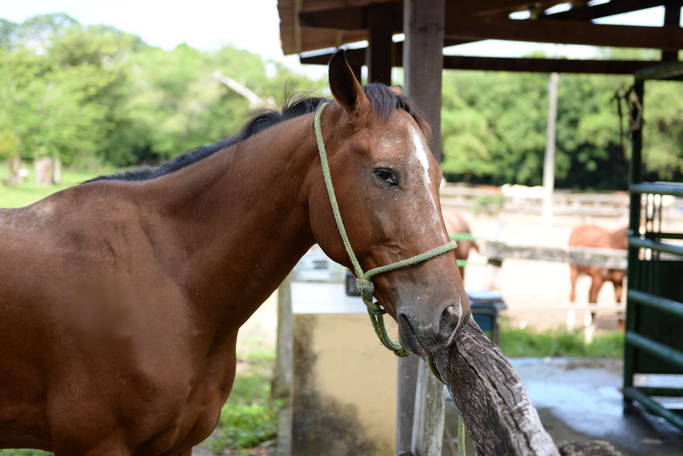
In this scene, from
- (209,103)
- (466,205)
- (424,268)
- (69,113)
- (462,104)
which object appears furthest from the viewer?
(462,104)

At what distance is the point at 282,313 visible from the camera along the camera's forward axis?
210 inches

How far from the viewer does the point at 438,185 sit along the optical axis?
62.8 inches

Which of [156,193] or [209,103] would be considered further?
[209,103]

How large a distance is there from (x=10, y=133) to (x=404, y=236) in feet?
53.5

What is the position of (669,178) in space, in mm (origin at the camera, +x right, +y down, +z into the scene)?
(17898, -2709, 28442)

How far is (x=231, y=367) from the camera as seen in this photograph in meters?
1.97

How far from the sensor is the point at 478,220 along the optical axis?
71.2 ft

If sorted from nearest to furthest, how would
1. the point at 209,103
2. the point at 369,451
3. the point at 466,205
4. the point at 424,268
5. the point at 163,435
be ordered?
the point at 424,268
the point at 163,435
the point at 369,451
the point at 466,205
the point at 209,103

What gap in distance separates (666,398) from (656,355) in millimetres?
895

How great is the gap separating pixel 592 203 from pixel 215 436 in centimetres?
2450

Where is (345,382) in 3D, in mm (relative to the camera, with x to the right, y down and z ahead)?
(28, 932, 3177)

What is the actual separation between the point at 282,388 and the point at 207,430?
325cm

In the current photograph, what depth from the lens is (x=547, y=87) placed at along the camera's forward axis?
32124mm

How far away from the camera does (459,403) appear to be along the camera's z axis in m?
1.42

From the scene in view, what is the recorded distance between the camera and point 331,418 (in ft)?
10.4

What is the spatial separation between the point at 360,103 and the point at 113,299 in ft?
3.31

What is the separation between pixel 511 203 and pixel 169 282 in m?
24.4

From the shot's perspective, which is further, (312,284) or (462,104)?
(462,104)

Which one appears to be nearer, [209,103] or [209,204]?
[209,204]

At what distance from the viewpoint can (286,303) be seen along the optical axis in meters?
4.94

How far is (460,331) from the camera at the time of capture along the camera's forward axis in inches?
59.9

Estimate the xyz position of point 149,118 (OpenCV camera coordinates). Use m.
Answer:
(-9.68, -5.52, 26.48)
